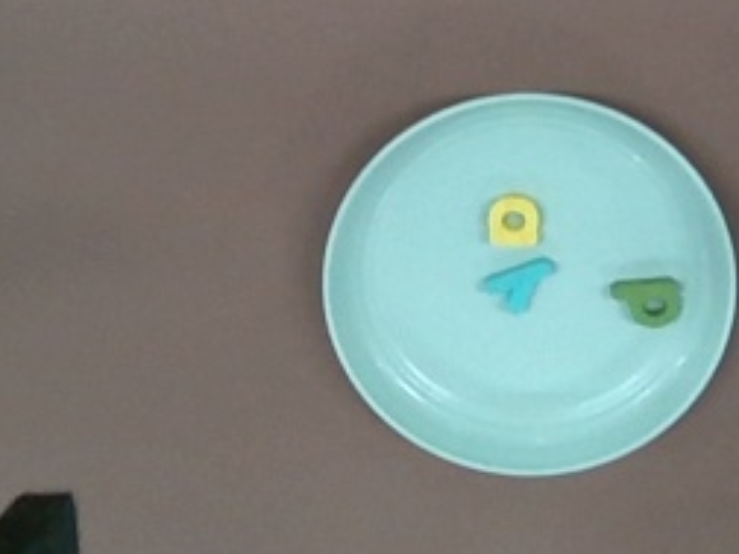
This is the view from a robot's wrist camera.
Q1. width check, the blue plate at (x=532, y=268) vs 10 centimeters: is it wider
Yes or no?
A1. yes

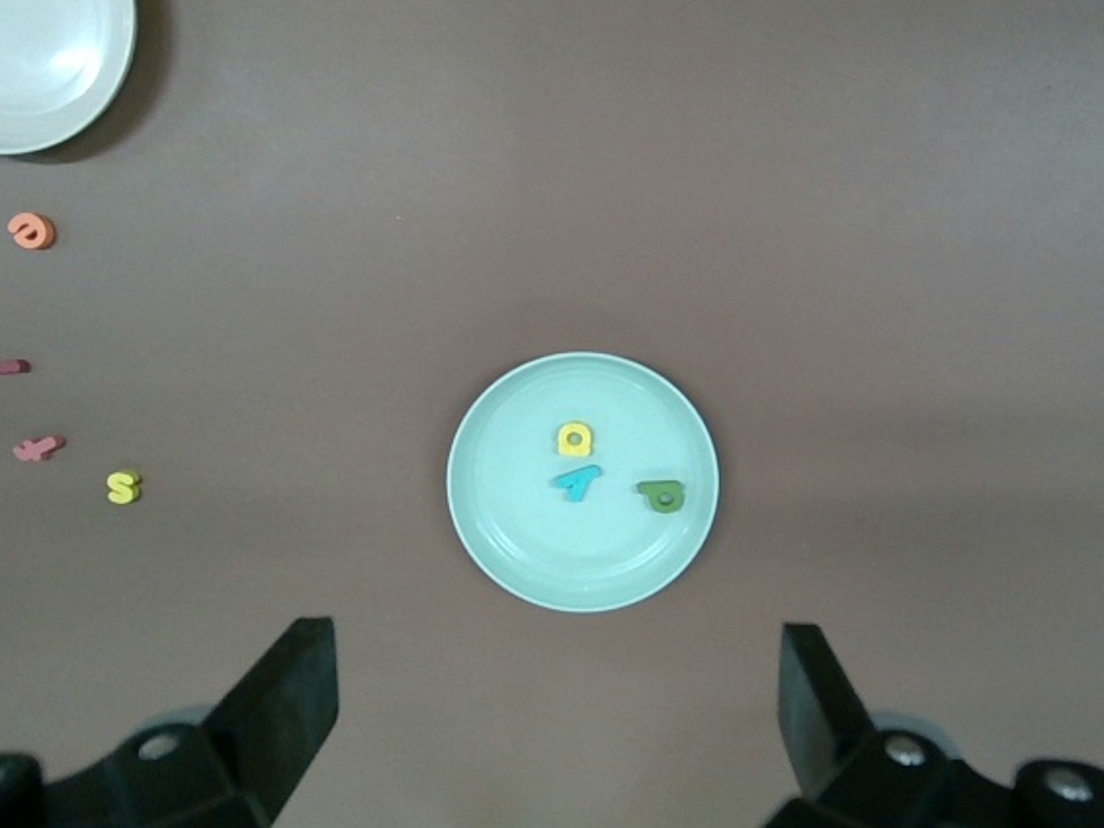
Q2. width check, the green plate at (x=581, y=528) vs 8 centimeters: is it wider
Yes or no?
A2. yes

